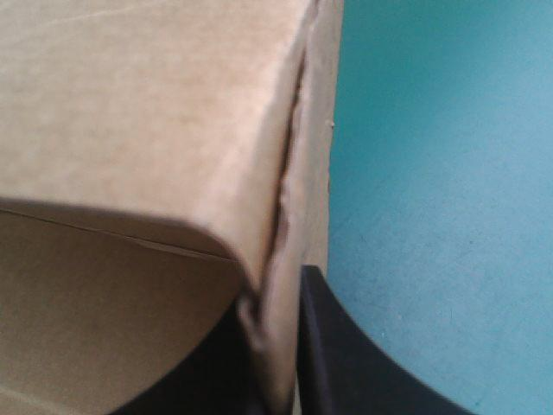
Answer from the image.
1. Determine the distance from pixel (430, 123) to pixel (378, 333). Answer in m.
0.179 metres.
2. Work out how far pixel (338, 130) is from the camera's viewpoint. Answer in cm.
37.4 centimetres.
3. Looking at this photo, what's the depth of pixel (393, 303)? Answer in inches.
11.9 inches.
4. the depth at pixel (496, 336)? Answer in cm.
28.1 centimetres.
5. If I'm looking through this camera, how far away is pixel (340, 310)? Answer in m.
0.095 metres.
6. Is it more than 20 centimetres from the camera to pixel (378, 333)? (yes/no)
Yes.
